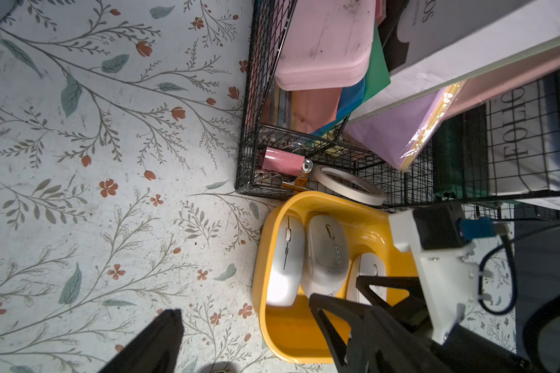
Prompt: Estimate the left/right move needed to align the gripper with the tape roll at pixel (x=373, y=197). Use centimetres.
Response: 11.8 centimetres right or so.

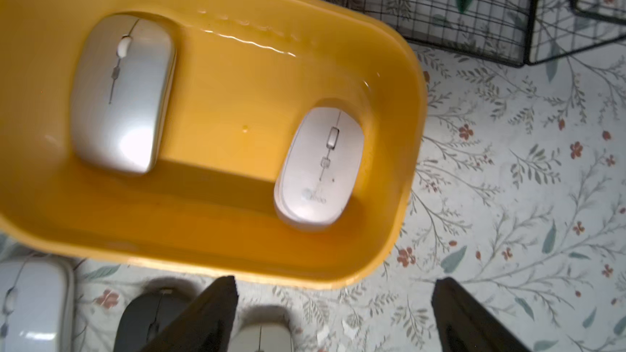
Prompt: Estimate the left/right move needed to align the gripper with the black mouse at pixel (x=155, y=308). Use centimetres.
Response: 14.7 centimetres left or so.

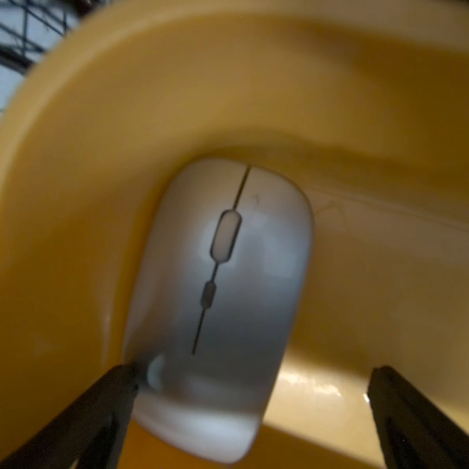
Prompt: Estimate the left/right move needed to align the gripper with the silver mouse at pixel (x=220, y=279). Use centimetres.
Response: 1.2 centimetres left or so.

